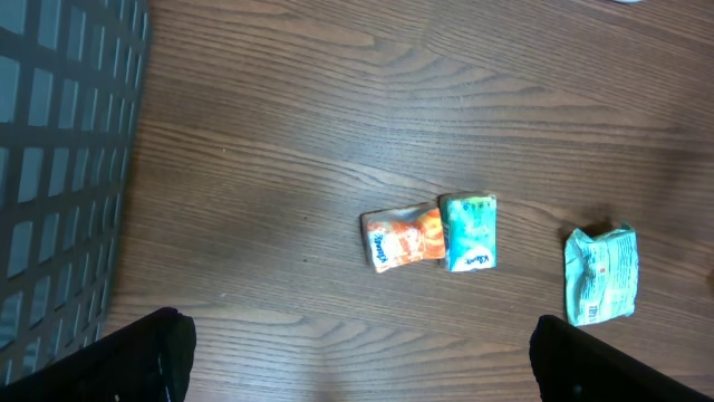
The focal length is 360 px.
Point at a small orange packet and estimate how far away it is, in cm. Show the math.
Location: (403, 230)
Edges: (365, 244), (442, 229)
Size in the image = √((442 − 365)² + (244 − 229)²) = 78 px
Real size ≈ 7.4 cm
Distance from the camera = focal length × real size / size in the image = 360 × 7.4 / 78 = 34.2 cm
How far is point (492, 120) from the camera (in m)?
0.373
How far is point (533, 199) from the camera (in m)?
0.391
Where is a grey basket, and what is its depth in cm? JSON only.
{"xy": [73, 40], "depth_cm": 18.5}
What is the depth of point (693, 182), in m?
0.419
